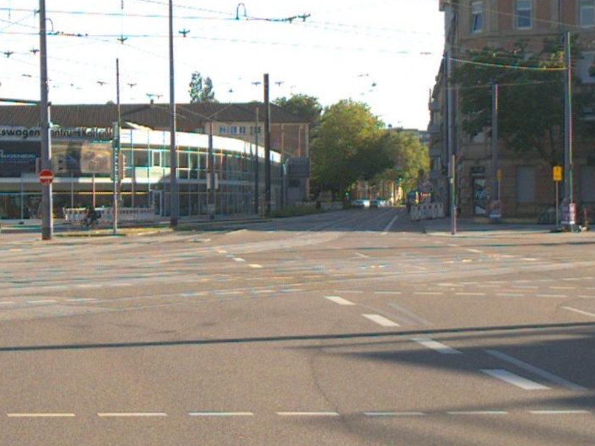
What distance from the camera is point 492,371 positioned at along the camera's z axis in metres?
13.8

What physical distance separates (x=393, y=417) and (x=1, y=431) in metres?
3.08

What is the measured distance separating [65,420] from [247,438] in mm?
1485

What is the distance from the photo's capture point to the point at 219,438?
929 centimetres

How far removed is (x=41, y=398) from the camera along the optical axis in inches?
429

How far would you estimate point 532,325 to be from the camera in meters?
18.7

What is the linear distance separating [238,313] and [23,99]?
36.8m

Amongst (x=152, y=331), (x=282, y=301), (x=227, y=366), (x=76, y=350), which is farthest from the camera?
(x=282, y=301)

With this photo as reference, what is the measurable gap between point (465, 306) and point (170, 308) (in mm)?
4625

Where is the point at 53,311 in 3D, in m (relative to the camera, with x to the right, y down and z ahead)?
(-3.46, 1.21, 19.06)

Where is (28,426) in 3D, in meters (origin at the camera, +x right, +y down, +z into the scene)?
(-1.90, 1.38, 9.50)

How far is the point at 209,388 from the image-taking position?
1186 cm

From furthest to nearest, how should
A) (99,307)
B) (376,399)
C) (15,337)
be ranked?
(99,307) > (15,337) > (376,399)

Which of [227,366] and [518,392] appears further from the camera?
[227,366]

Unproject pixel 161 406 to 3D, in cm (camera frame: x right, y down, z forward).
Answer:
(-107, 138, 1070)

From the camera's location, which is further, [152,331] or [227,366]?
[152,331]

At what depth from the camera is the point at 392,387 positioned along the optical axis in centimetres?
1225

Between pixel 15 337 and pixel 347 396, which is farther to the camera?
pixel 15 337

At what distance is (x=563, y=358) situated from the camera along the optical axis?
1505 cm

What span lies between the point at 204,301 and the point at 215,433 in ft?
38.2

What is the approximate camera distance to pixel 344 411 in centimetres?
1081

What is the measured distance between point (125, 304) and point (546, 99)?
64.2 metres

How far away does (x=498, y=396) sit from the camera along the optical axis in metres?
11.9
